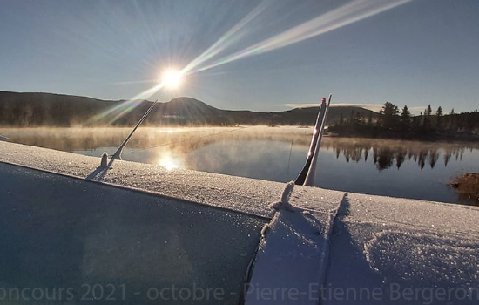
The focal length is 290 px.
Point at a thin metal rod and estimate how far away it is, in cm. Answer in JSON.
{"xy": [317, 150], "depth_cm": 112.9}
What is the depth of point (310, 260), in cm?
78.2
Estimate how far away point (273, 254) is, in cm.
79.1
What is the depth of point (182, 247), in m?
0.82
